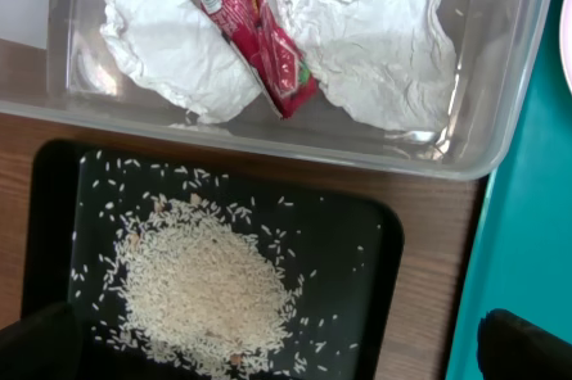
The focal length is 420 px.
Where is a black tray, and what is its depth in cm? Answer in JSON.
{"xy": [341, 222], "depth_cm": 30.2}
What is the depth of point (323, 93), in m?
0.287
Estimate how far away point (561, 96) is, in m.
0.264
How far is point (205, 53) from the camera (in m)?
0.293
